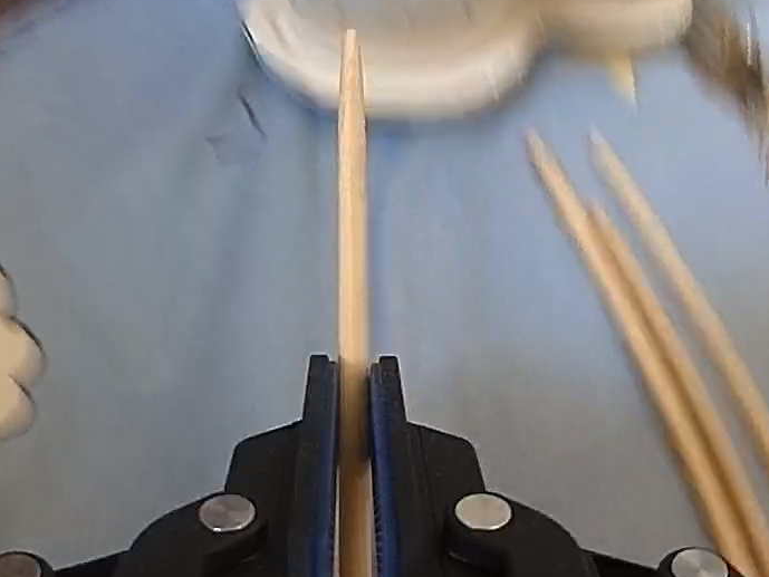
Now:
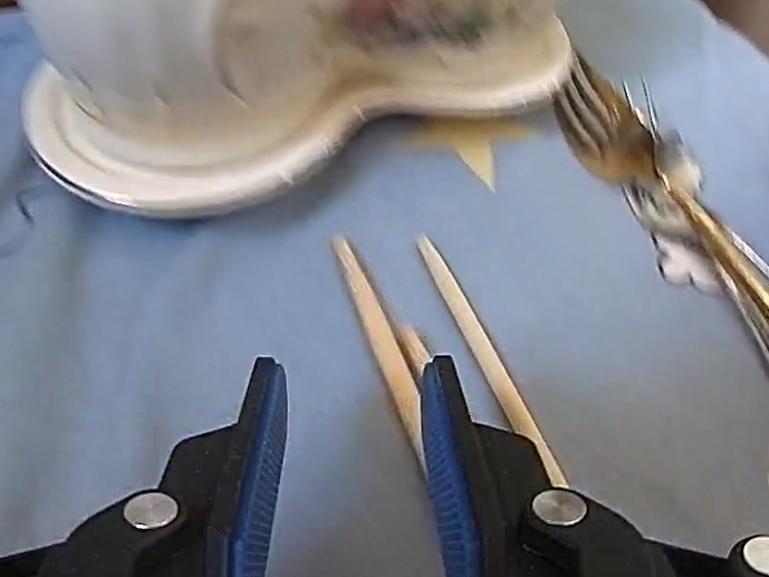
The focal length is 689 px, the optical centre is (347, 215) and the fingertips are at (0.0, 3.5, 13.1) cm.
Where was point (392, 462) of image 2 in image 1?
[601, 335]
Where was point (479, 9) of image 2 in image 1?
out of view
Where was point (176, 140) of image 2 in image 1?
[399, 52]
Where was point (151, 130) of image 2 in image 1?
[378, 44]
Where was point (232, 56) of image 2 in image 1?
out of view
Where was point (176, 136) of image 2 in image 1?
[401, 49]
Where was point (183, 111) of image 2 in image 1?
[419, 28]
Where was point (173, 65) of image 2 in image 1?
out of view
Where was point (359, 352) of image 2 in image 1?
[561, 236]
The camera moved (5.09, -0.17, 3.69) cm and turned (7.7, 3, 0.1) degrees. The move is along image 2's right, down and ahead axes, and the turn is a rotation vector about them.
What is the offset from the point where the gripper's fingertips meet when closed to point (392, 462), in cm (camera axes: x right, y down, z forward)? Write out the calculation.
Match in image 1: (601, 335)
Lens distortion: too large to triangulate
Estimated depth ≈ 14.9 cm
Right of the camera ≈ 1.0 cm
Down from the camera ≈ 5.6 cm
From the fingertips = (right, down, depth) − fingertips = (1.0, 5.6, 14.9) − (0.0, 3.5, 13.1) = (1.0, 2.1, 1.8) cm
Between the fingers? no
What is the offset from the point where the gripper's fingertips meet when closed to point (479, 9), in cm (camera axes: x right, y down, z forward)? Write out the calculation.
Match in image 1: out of view, so can't triangulate
Estimated depth ≈ 18.2 cm
Right of the camera ≈ 3.6 cm
Down from the camera ≈ -5.7 cm
From the fingertips = (right, down, depth) − fingertips = (3.6, -5.7, 18.2) − (0.0, 3.5, 13.1) = (3.6, -9.2, 5.1) cm
Between the fingers? no
